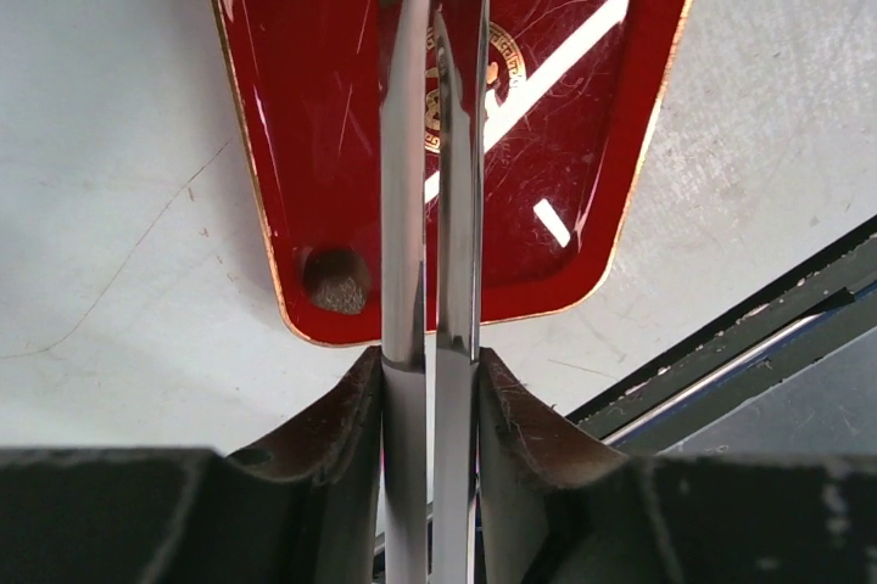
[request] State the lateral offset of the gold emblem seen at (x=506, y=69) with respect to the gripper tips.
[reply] Around 3.0 cm right.
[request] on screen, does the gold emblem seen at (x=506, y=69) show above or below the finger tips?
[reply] In the picture, the gold emblem seen at (x=506, y=69) is above the finger tips.
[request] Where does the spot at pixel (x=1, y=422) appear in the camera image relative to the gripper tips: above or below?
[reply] In the camera image, the spot at pixel (x=1, y=422) is below the gripper tips.
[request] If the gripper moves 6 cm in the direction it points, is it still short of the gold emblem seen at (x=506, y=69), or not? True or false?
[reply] true
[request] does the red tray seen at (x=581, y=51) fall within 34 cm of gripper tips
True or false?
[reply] true
